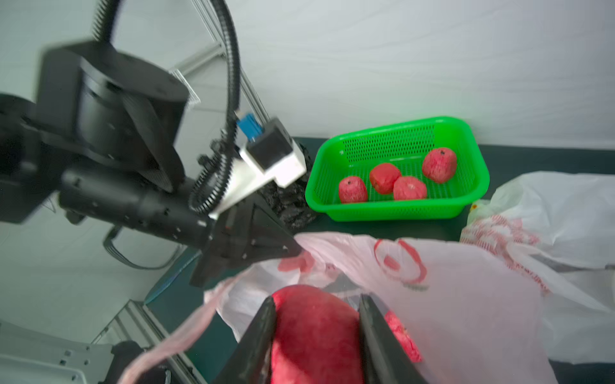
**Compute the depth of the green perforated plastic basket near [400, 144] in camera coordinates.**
roughly 0.591 m

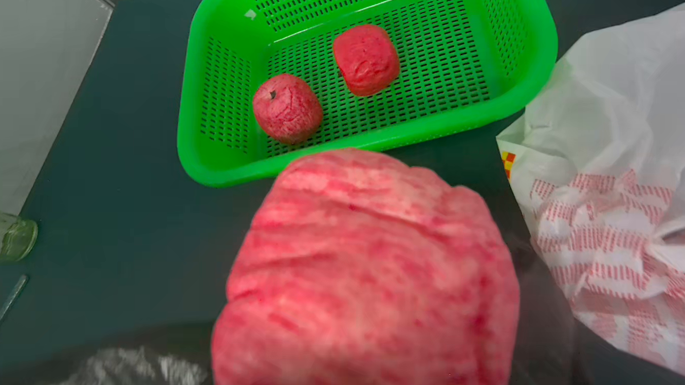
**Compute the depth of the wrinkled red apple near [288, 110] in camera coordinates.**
roughly 0.373 m

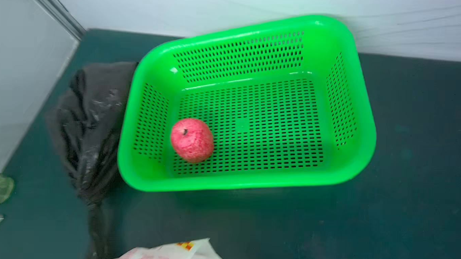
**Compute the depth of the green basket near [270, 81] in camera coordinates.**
roughly 0.466 m

